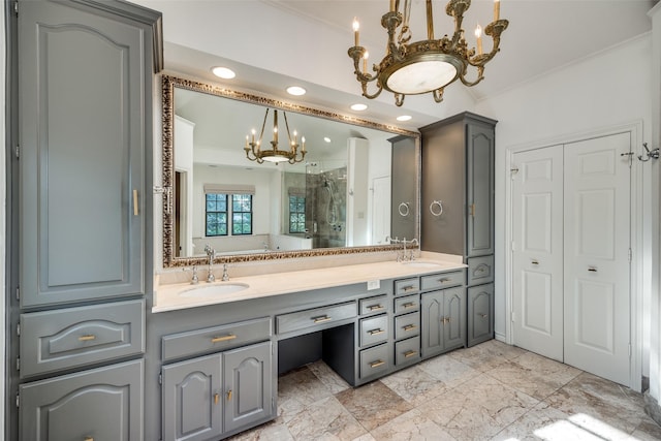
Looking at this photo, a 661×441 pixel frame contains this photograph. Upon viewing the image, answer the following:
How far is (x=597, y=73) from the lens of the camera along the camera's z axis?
8.02ft

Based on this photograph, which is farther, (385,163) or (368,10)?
(385,163)

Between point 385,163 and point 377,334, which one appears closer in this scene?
point 377,334

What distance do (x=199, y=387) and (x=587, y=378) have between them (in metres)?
3.07

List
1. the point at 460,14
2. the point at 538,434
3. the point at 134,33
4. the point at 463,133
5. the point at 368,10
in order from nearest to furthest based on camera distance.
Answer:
1. the point at 460,14
2. the point at 134,33
3. the point at 538,434
4. the point at 368,10
5. the point at 463,133

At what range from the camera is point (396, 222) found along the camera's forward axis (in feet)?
10.7

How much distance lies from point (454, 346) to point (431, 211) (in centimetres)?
144

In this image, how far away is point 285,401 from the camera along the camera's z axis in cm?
213

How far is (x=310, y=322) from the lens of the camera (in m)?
1.99

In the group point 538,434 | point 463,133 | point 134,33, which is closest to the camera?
point 134,33

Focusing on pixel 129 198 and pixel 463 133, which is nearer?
pixel 129 198

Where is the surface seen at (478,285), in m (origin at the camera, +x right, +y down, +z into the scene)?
(1.59, 0.70, 3.06)

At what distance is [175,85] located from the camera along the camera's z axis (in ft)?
6.75

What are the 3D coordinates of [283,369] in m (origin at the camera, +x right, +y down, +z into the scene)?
(-0.42, 1.32, 2.52)

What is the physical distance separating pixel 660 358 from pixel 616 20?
2.45m

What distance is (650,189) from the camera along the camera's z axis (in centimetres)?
215

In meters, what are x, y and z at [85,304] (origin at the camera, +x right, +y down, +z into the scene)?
(-1.17, 0.40, 1.36)

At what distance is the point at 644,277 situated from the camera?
2.20m

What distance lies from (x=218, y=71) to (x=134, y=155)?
0.98 meters

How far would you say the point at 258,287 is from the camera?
1.94 metres

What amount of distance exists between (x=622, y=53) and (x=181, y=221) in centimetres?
374

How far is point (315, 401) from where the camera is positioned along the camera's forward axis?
6.96 ft

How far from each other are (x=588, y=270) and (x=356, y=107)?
8.31ft
